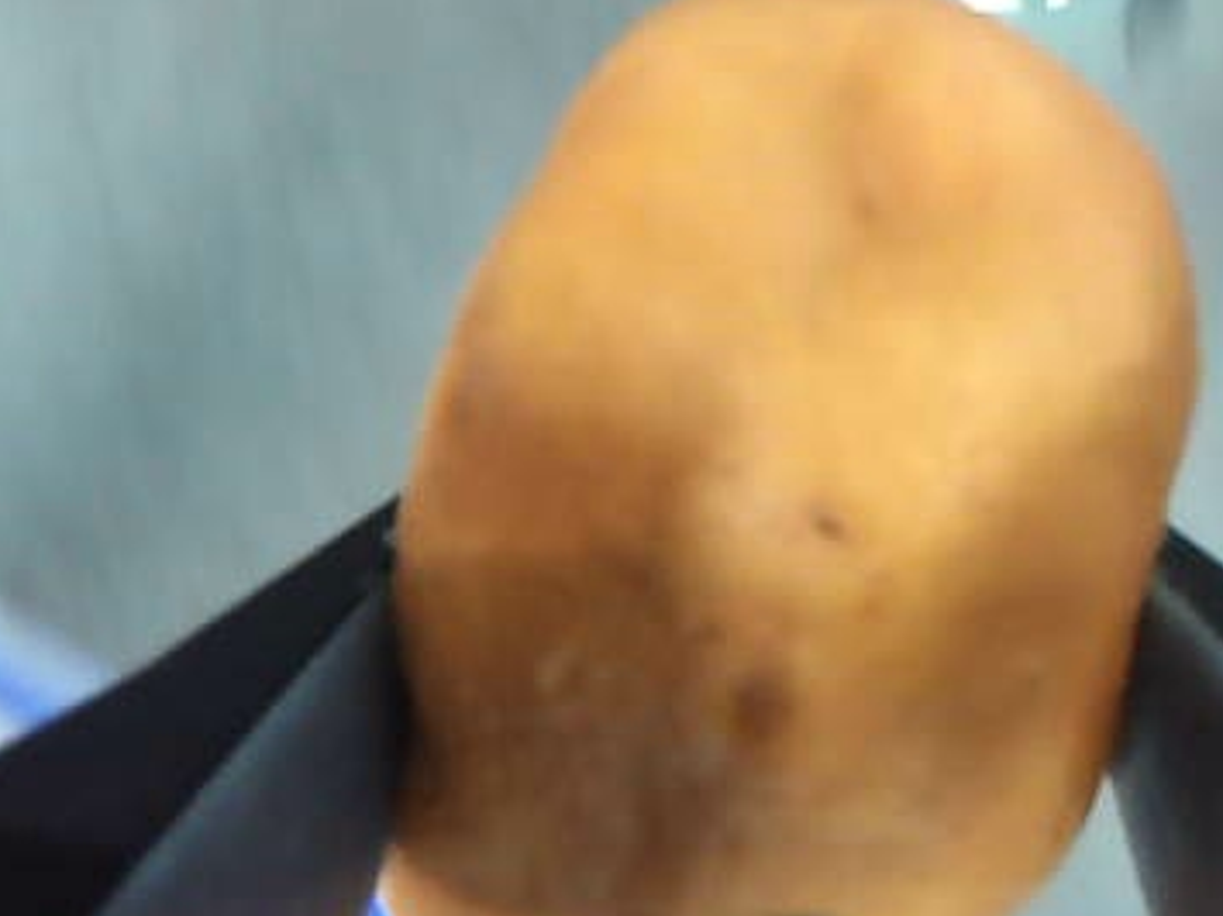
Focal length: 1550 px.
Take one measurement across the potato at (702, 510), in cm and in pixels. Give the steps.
Actual span ≈ 5.1 cm
Edge pixels: (416, 443), (1134, 612)
Apparent span = √((1134 − 416)² + (612 − 443)²) = 738 px
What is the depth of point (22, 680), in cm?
38.0
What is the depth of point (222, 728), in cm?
8.8
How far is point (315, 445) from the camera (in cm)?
36.5
